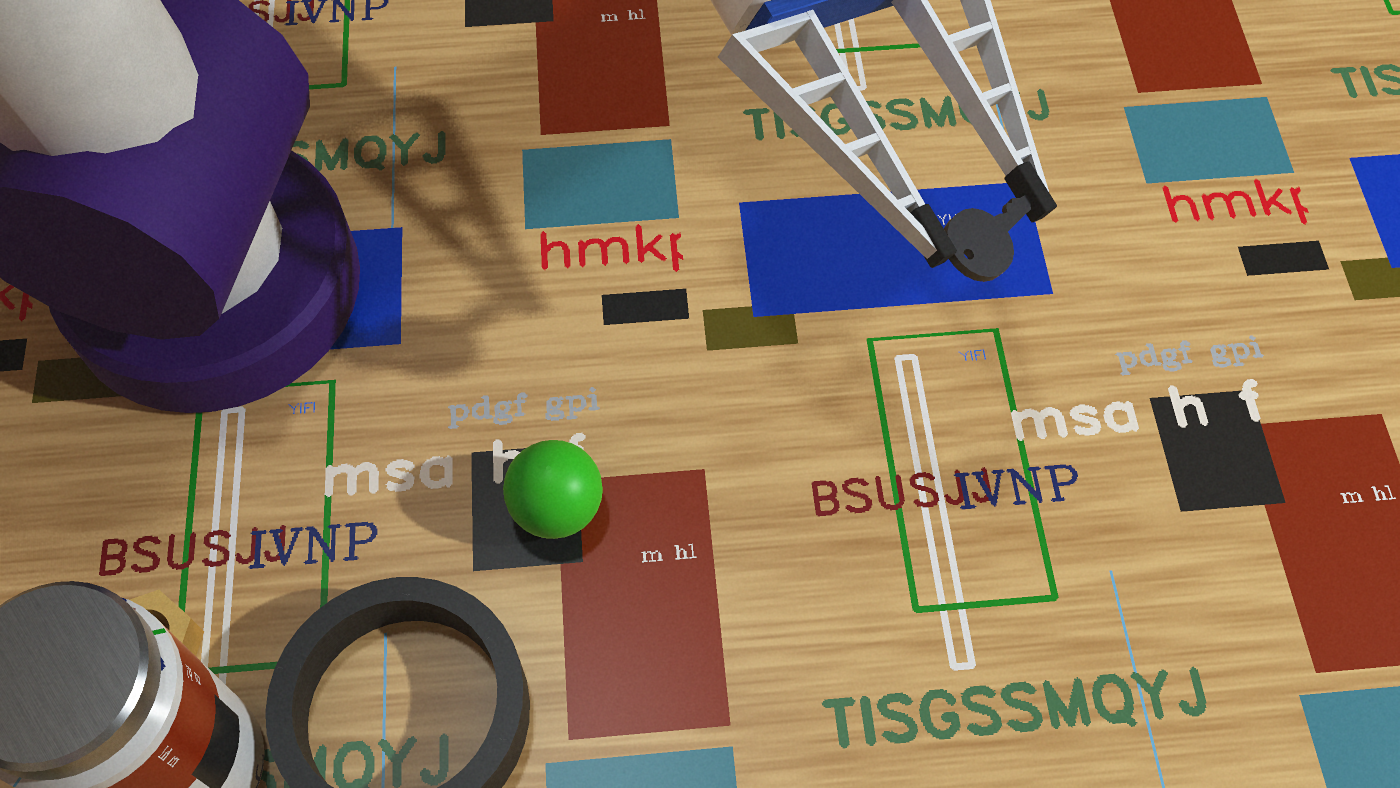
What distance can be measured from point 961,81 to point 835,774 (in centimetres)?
26.1

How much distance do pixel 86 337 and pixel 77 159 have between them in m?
0.12

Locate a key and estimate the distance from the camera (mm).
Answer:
(985,239), 475 mm

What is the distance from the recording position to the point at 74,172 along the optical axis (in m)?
0.48

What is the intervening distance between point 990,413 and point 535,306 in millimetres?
207

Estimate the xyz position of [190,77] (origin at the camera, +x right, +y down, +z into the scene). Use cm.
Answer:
(-18.6, -11.6, 50.9)

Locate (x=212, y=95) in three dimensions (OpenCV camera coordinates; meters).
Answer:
(-0.181, -0.111, 0.518)

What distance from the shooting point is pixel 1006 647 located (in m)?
0.55

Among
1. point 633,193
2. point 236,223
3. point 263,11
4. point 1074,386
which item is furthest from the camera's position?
point 263,11

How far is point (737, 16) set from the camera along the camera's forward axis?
1.560 feet

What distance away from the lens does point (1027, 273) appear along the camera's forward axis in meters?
0.64

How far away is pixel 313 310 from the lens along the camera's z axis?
58.7 cm

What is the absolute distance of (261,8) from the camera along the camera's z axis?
71.1 centimetres

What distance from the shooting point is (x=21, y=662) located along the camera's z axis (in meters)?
0.42

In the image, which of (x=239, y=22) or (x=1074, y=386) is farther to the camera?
(x=1074, y=386)

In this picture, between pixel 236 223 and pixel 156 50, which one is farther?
pixel 236 223

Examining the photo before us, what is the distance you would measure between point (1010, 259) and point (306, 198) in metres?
0.31

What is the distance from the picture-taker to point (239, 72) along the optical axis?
0.53 meters
